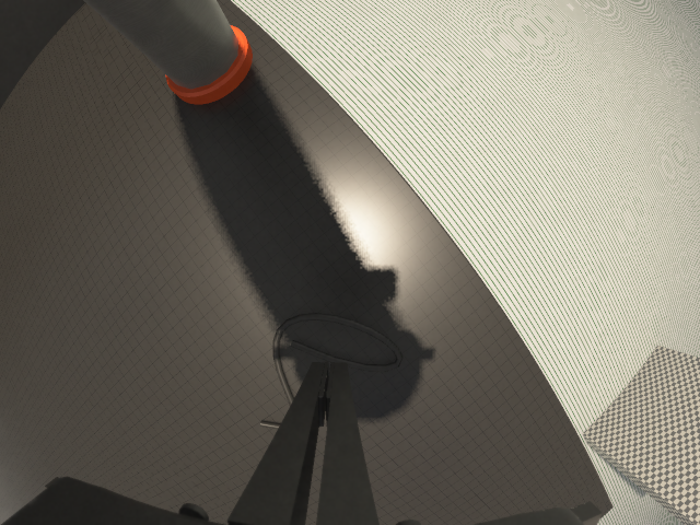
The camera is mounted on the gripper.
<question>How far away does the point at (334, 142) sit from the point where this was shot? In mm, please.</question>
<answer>262 mm</answer>
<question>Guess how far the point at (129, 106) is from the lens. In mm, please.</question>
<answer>266 mm</answer>
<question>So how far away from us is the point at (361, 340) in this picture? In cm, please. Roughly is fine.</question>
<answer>26 cm</answer>
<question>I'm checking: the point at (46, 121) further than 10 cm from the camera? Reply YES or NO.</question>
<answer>YES</answer>
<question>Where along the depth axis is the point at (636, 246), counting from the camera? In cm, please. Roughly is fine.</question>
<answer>97 cm</answer>
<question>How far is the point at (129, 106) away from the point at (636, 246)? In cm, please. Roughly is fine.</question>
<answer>161 cm</answer>
